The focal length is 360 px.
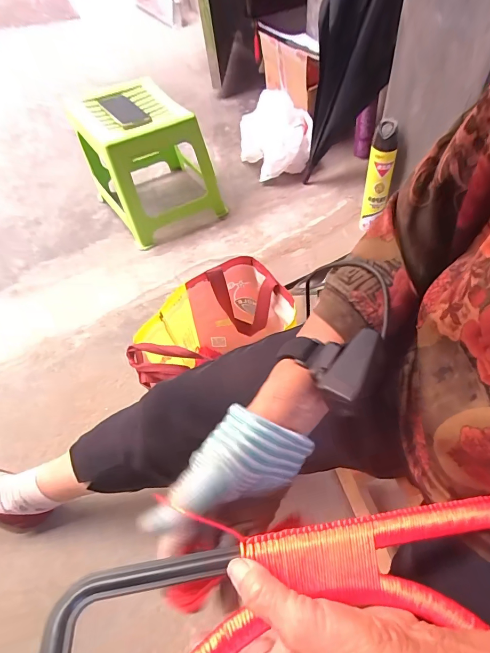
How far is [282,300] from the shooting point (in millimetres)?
597

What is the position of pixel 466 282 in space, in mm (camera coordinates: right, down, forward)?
(149, -27, 222)

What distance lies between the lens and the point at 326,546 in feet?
0.703

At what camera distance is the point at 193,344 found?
31.42 inches

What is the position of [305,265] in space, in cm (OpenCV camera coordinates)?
(18.8, -15.5, 103.5)

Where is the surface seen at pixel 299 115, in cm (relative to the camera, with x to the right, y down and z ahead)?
(19.7, -63.6, 123.9)

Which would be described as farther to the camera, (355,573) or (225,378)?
(225,378)

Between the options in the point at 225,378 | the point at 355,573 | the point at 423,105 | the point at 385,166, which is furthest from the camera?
the point at 385,166

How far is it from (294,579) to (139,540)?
1.693 ft

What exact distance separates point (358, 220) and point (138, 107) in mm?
643

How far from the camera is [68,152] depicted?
155.2cm

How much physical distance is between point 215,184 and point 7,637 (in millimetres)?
1110

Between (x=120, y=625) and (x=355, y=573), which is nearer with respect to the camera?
(x=355, y=573)

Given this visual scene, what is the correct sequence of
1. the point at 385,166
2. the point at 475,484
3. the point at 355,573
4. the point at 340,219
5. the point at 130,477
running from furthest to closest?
the point at 340,219 > the point at 385,166 > the point at 130,477 > the point at 475,484 > the point at 355,573

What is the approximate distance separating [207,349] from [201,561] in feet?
2.014

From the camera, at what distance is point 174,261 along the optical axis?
112.3cm

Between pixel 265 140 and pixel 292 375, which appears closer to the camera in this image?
pixel 292 375

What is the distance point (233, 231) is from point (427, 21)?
0.647 metres

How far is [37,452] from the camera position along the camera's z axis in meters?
0.792

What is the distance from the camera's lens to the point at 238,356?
44.8cm

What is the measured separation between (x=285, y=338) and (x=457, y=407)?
251 mm

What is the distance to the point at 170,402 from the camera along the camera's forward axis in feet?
1.396

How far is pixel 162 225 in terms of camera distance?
115.0 centimetres
